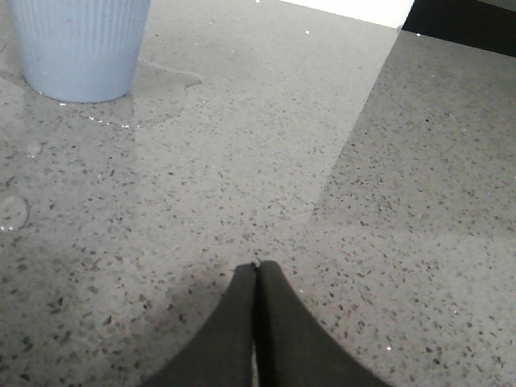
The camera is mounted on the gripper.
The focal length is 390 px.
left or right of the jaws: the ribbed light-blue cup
Left.

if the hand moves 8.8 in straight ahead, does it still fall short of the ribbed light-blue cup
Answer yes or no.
No.

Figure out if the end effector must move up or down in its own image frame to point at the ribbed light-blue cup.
Up.

